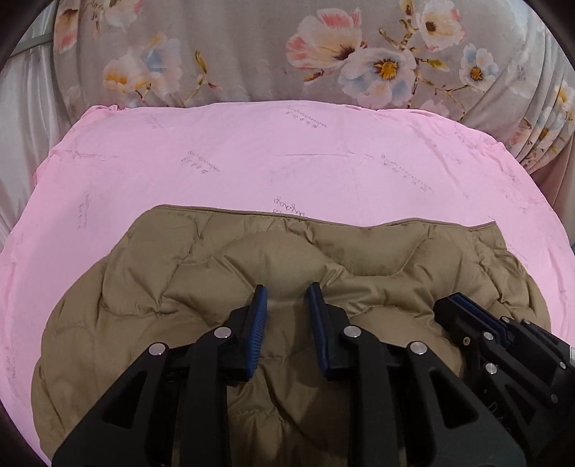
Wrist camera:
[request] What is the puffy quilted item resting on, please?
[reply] A pale pink cloth-like surface
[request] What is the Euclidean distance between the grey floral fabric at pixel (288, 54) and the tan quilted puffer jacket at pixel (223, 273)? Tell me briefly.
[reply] Approximately 526 millimeters.
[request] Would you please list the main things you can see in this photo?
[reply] A puffy olive-brown quilted item, a pale pink sheet, a floral fabric and a black gripper are in view.
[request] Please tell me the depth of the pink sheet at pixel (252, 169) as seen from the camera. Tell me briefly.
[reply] Around 319 millimeters.
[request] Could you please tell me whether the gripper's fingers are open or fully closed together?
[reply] Slightly open
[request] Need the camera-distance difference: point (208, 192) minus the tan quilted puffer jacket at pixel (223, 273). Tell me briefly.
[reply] Around 166 millimeters, I think.
